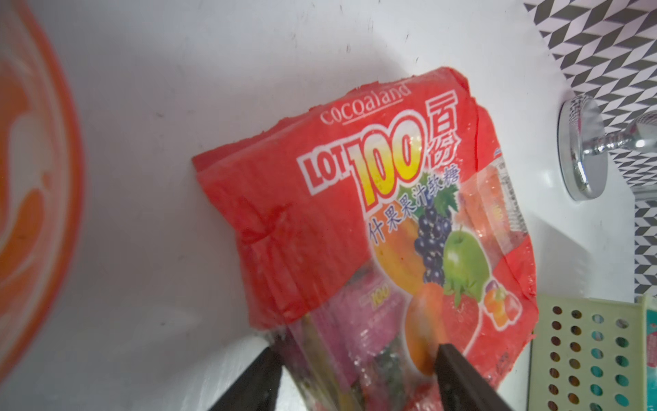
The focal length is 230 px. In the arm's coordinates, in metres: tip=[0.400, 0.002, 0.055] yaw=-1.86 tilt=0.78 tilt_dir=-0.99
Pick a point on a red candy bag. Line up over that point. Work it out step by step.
Red candy bag: at (366, 200)
Going straight down, the gripper lands at: (347, 349)
Gap right in the image ≈ 0.000 m
Gap up in the image ≈ 0.056 m
Image right, in the arm's axes = (cos(yaw), sin(yaw)) = (cos(-1.86), sin(-1.86)) = (-0.285, -0.958)
Image up, in the arm's axes = (-sin(yaw), cos(yaw)) = (0.958, -0.285)
Move = gap right * image right + gap up * image up = 0.000 * (-0.285, -0.958) + 0.056 * (0.958, -0.285) = (0.054, -0.016) m
New position = tip + move = (0.400, 0.002) + (0.054, -0.016) = (0.454, -0.014) m
Length of the move = sqrt(0.054^2 + (-0.016)^2) = 0.056 m
Lined up already (within 0.02 m)? 0.056 >= 0.02, so no
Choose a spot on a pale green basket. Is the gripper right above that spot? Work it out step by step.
Pale green basket: at (587, 374)
Going straight down, the gripper lands at: (347, 349)
Gap right in the image ≈ 0.259 m
Gap up in the image ≈ -0.075 m
Image right, in the arm's axes = (cos(yaw), sin(yaw)) = (cos(-1.86), sin(-1.86)) = (-0.285, -0.958)
Image up, in the arm's axes = (-sin(yaw), cos(yaw)) = (0.958, -0.285)
Move = gap right * image right + gap up * image up = 0.259 * (-0.285, -0.958) + (-0.075) * (0.958, -0.285) = (-0.146, -0.227) m
New position = tip + move = (0.400, 0.002) + (-0.146, -0.227) = (0.254, -0.225) m
Length of the move = sqrt((-0.146)^2 + (-0.227)^2) = 0.270 m
Lined up (within 0.02 m)? 0.270 >= 0.02, so no
